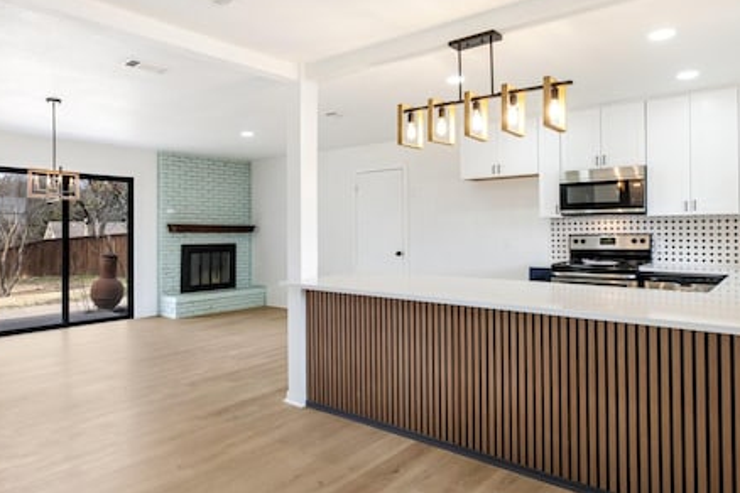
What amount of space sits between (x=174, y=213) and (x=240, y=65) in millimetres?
4959

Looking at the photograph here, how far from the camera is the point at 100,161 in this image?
7.02 m

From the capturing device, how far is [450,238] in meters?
6.43

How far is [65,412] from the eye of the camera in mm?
3595

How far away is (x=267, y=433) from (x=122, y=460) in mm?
821

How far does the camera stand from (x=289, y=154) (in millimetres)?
3831

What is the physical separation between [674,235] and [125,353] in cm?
546

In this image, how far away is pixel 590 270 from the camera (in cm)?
491

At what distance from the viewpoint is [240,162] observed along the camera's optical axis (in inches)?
347

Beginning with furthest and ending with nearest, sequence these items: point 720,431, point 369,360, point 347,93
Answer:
point 347,93
point 369,360
point 720,431

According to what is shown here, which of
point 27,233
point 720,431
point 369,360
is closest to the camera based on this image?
point 720,431

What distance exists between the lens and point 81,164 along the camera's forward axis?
6.82 m

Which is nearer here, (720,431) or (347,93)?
(720,431)

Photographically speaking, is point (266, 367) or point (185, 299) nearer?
point (266, 367)

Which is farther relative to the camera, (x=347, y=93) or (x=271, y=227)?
(x=271, y=227)

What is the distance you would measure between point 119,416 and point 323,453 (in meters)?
1.55

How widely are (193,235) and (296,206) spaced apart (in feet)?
16.0

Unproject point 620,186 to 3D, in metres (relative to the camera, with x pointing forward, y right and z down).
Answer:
(4.73, 2.24, -0.54)

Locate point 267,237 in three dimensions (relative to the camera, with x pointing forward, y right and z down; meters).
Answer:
(8.73, -1.72, -0.16)

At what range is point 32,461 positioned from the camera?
9.33 ft

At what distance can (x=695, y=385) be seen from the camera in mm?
2228

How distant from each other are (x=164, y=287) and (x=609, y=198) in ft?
20.1

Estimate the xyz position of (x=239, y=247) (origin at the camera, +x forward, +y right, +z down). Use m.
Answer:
(8.77, -2.22, 0.01)
